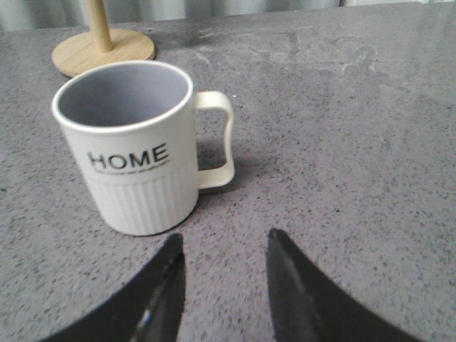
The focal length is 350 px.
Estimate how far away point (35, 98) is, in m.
0.40
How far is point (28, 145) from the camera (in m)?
0.33
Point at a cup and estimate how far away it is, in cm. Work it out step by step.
Location: (124, 114)
Opposite edges: (119, 63), (190, 212)
Size in pixels = sqrt((190 - 119)^2 + (212 - 63)^2) = 165 px
Actual size ≈ 11.6 cm
Depth = focal length * actual size / size in pixels = 350 * 11.6 / 165 = 24.6 cm
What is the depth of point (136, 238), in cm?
25.2
